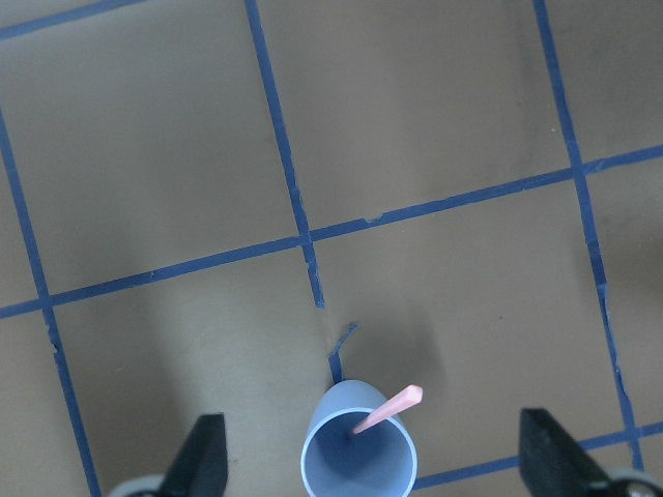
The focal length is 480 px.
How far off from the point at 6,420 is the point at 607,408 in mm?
544

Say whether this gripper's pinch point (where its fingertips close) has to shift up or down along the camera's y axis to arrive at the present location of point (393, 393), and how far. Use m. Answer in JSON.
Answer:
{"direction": "down", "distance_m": 0.073}

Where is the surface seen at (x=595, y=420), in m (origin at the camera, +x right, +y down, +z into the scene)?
(0.231, 0.157, 0.427)

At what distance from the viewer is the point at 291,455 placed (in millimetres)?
432

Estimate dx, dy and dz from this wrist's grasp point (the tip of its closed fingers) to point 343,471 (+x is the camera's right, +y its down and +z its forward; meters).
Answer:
(-0.006, 0.115, 0.211)

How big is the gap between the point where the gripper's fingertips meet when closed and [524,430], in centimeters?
4.8

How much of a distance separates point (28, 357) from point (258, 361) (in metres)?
0.209

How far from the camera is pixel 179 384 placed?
1.414 feet

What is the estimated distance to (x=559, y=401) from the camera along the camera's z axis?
42.7 cm

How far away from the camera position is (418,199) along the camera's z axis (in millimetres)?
421

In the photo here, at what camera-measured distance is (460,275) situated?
1.389 feet

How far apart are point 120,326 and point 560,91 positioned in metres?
0.441

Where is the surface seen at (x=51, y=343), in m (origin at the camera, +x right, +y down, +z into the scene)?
(-0.258, 0.088, 0.431)

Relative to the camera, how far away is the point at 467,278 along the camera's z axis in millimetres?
423

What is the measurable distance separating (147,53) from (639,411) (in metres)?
0.540

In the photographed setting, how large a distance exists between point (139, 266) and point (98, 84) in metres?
0.164

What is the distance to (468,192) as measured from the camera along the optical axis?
42.0 centimetres

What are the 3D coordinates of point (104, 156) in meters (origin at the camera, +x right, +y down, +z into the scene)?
(-0.206, -0.079, 0.423)

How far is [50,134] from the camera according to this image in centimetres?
42.3

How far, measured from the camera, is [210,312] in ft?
1.403

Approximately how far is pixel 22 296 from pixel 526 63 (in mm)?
493

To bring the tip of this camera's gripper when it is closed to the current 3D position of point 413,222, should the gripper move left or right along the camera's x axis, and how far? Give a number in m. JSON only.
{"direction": "right", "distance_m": 0.057}
